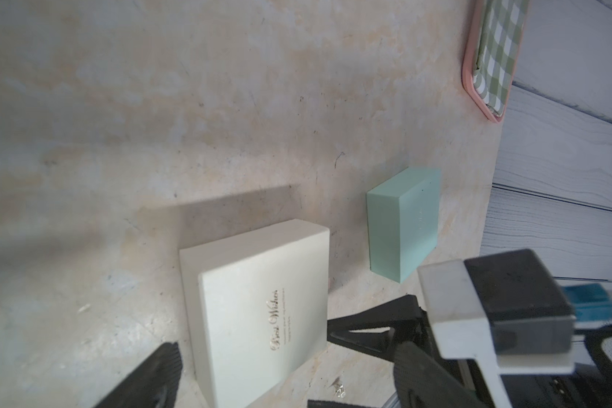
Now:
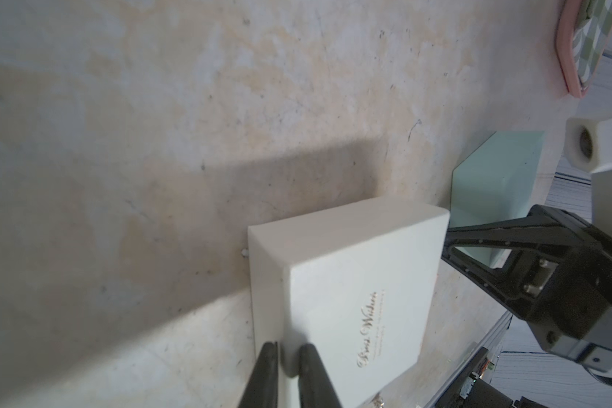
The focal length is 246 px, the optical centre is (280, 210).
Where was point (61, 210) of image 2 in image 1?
[85, 225]
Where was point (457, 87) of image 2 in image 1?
[372, 125]
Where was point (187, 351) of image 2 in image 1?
[167, 325]
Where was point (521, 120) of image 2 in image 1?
[443, 144]
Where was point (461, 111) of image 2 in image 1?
[381, 143]
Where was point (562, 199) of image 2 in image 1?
[502, 206]
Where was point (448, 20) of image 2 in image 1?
[356, 82]
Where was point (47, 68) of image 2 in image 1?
[81, 145]
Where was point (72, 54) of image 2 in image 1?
[96, 135]
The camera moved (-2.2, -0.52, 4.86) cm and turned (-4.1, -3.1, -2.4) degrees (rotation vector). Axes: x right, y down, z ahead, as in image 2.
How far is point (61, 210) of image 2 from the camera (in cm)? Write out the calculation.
Match in image 1: (85, 225)
Lens distortion: small
Without the rotation = (85, 225) rotated by (4.1, 3.1, 2.4) degrees = (106, 200)
Parallax in x = 106 - 61 = 45 px
Pixels from centre = 106 - 280 = -174 px
Depth = (focal length * move right - pixels from centre * move ahead) / parallax = (246 * (-2.2) - (-174) * 4.86) / 45 = (-541.2 - (-845.64)) / 45 = 304.44 / 45 = 6.8 cm
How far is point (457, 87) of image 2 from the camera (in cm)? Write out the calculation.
Match in image 1: (372, 125)
Lens distortion: small, but non-square pixels can throw off triangulation
Estimated depth ≈ 17.8 cm
